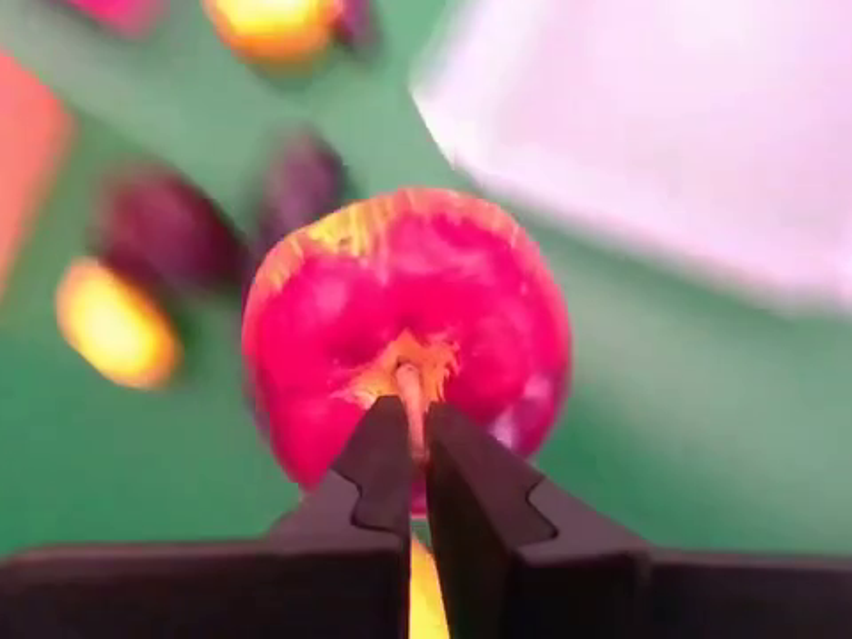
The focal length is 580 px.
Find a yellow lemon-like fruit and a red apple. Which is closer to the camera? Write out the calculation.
Yellow lemon-like fruit: pixel (276, 32), depth ≈ 31.6 cm
Red apple: pixel (410, 283), depth ≈ 11.8 cm
Comparison: 11.8 < 31.6
Closer to the camera: red apple
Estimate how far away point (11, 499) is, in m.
0.369
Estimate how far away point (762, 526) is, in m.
0.238
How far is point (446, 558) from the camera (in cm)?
8.6
